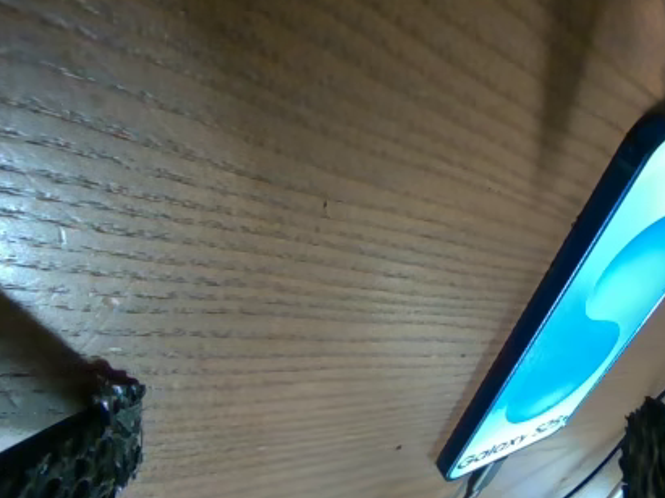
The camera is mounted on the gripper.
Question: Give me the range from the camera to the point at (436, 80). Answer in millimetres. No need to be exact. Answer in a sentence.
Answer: In this image, the depth of the point at (436, 80) is roughly 86 mm.

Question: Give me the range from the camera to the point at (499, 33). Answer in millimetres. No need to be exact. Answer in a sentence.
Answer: In this image, the depth of the point at (499, 33) is roughly 86 mm.

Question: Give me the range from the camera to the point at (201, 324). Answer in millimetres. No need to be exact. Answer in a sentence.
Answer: In this image, the depth of the point at (201, 324) is roughly 95 mm.

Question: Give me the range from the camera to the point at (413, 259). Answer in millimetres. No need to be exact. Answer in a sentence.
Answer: In this image, the depth of the point at (413, 259) is roughly 114 mm.

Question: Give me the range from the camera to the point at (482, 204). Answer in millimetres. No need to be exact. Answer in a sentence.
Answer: In this image, the depth of the point at (482, 204) is roughly 114 mm.

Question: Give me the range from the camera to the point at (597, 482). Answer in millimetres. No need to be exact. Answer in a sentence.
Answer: In this image, the depth of the point at (597, 482) is roughly 474 mm.

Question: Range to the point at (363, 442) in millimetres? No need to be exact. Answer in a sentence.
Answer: The camera is separated from the point at (363, 442) by 160 mm.

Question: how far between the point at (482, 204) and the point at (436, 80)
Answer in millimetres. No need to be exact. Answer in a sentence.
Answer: distance from the point at (482, 204) to the point at (436, 80) is roughly 37 mm

